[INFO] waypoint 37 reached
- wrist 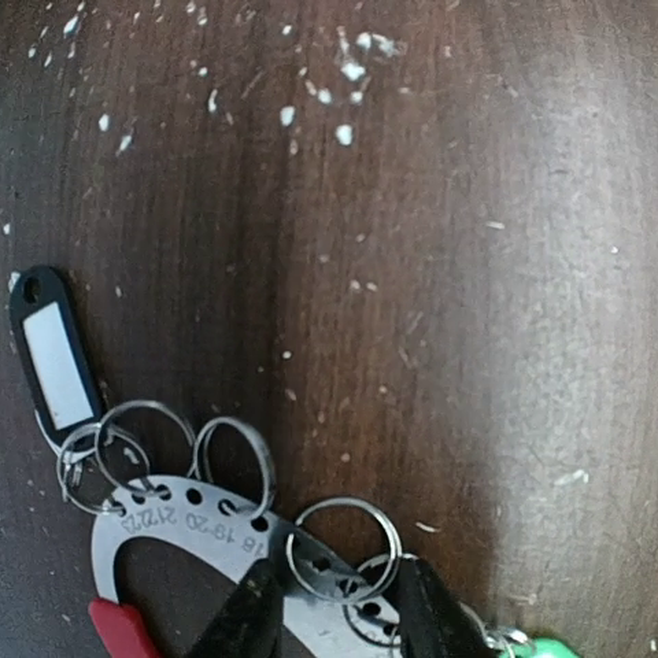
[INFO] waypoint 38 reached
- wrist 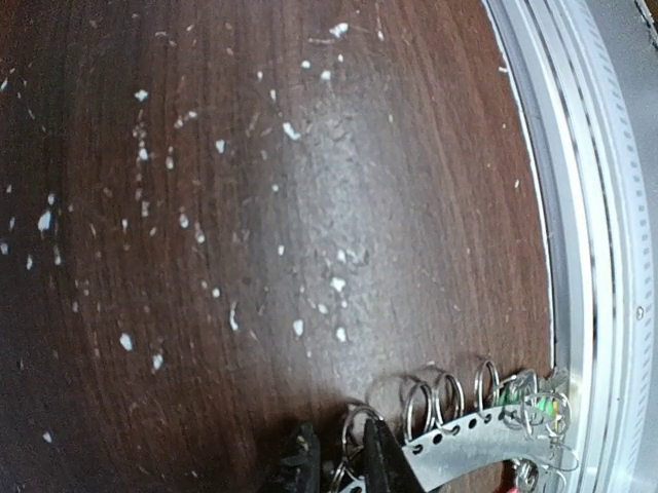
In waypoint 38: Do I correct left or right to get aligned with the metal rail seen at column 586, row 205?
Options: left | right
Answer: right
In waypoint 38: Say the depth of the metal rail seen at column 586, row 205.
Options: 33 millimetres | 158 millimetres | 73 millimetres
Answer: 158 millimetres
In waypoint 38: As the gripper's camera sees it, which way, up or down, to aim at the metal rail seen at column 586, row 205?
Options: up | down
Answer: up
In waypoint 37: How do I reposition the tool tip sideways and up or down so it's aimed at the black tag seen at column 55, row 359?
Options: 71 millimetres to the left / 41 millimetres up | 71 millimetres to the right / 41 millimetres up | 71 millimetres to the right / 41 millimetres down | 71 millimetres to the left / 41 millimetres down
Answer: 71 millimetres to the left / 41 millimetres up
